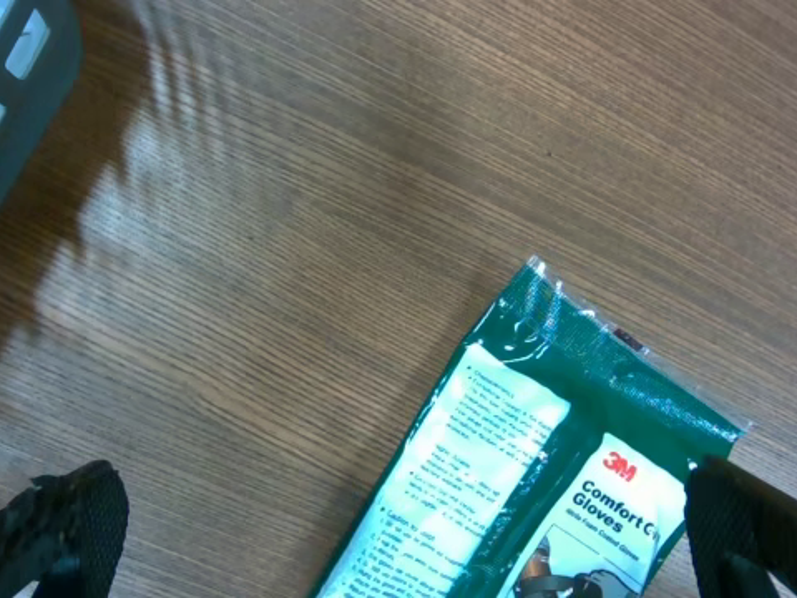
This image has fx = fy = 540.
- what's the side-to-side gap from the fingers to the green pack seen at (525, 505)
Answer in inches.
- Right 2.0 in
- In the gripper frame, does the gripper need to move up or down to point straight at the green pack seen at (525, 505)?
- Down
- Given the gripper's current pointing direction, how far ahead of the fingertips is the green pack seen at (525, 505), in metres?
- 0.100 m
